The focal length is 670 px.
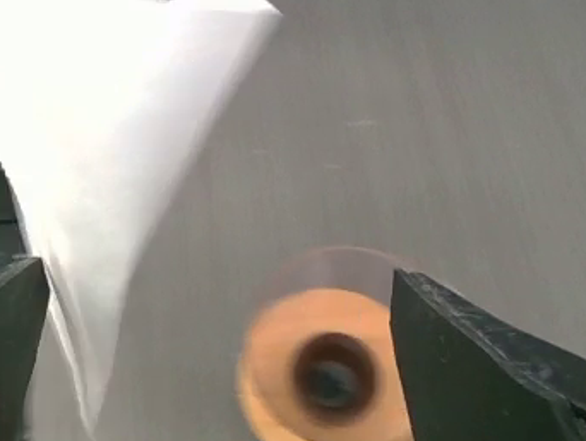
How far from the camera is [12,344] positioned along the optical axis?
0.416 feet

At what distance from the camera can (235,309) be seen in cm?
59.3

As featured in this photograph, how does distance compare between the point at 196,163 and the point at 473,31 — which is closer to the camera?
the point at 196,163

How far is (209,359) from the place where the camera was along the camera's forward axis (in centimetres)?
57.2

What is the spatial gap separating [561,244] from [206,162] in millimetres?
346

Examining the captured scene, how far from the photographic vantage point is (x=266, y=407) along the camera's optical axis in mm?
420

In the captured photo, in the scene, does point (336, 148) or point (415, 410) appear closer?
point (415, 410)

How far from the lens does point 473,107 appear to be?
0.717 meters

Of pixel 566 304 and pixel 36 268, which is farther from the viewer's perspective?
pixel 566 304

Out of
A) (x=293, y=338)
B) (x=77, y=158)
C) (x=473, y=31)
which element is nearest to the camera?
(x=77, y=158)

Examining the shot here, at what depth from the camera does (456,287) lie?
0.627m

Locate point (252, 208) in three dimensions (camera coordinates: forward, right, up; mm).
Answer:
(638, -39, 12)

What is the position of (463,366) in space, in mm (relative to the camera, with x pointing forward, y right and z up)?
(110, 27, -23)

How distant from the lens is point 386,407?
1.412ft

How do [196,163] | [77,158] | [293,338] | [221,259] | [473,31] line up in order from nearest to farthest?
[77,158] < [293,338] < [221,259] < [196,163] < [473,31]

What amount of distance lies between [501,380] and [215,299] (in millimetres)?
512

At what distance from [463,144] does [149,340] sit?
1.201ft

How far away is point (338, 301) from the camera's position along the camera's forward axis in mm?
457

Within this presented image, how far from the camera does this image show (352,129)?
27.13 inches

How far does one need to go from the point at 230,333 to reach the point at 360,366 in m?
0.168

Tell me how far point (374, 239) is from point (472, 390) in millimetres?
534

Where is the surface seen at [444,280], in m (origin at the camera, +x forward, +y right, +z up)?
(0.628, 0.136, -0.054)

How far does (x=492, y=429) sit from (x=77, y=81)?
98mm
